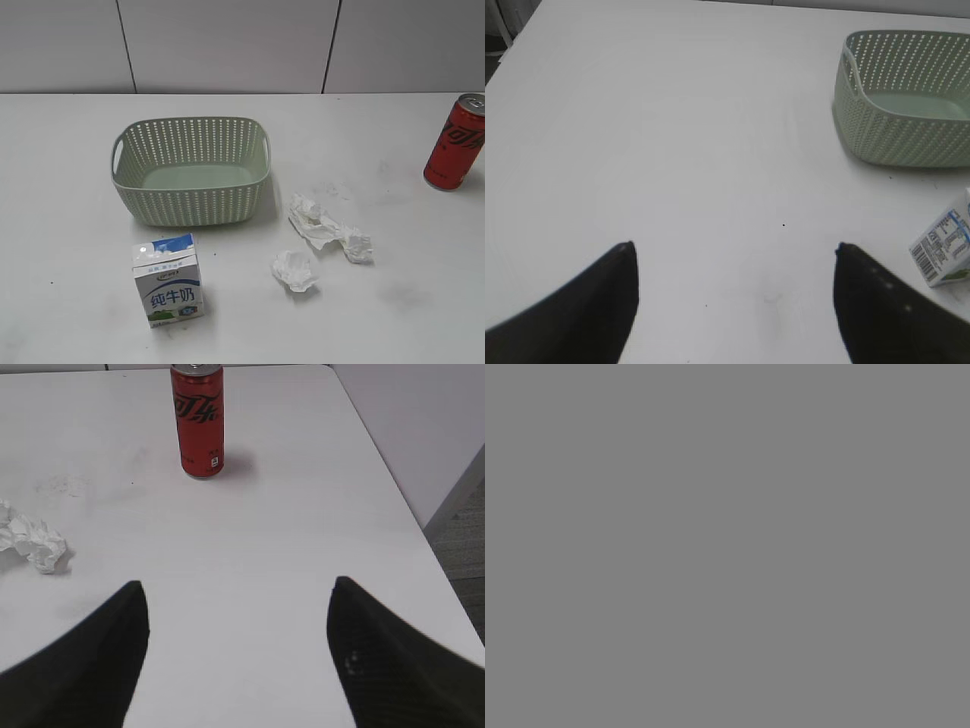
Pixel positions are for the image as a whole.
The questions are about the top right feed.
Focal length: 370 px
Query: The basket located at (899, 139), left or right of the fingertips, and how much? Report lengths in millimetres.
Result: right 166 mm
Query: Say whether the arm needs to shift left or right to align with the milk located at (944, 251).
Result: right
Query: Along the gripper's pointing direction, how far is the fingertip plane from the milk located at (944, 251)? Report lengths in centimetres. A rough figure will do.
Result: roughly 16 cm
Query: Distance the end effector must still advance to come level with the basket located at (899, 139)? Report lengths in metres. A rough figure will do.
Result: roughly 0.26 m
